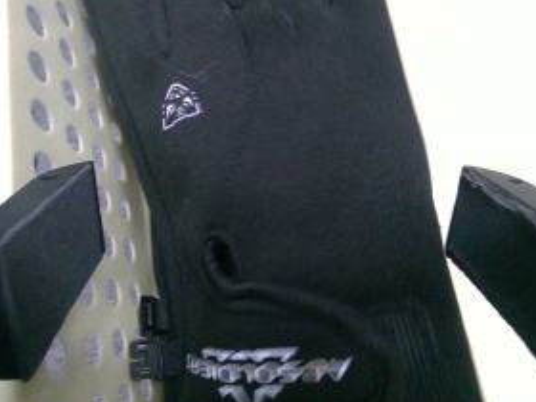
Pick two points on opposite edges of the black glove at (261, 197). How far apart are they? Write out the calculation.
Physical size ≈ 8.9 cm
Edge pixels: (153, 220), (425, 164)
Apparent size = sqrt((425 - 153)^2 + (220 - 164)^2) = 278 px
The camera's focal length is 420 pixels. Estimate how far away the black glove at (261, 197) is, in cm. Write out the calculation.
Depth = focal length * physical size / apparent size = 420 * 8.9 / 278 = 13.4 cm
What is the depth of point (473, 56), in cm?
16.5
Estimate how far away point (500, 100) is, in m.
0.16
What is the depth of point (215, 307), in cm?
12.9
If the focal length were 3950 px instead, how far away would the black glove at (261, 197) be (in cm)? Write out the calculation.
Depth = focal length * physical size / apparent size = 3950 * 8.9 / 278 = 126.5 cm
